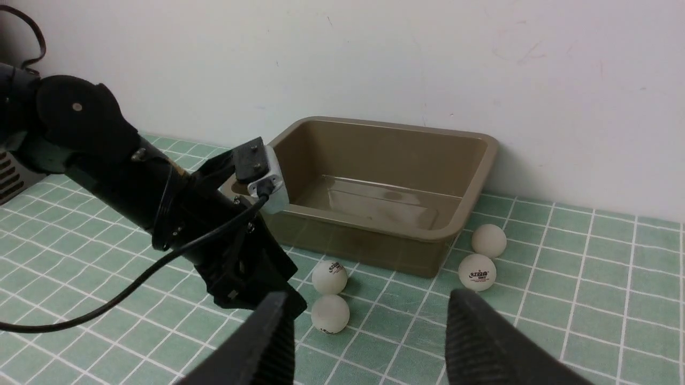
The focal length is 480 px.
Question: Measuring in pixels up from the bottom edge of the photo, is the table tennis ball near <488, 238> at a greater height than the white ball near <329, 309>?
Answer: Yes.

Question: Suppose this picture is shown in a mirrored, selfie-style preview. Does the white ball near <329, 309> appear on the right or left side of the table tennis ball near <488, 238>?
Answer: Right.

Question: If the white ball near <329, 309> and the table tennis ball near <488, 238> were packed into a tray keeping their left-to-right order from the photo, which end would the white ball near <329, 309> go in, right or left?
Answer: Left.

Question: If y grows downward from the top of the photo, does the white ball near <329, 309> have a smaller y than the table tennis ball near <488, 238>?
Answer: No.

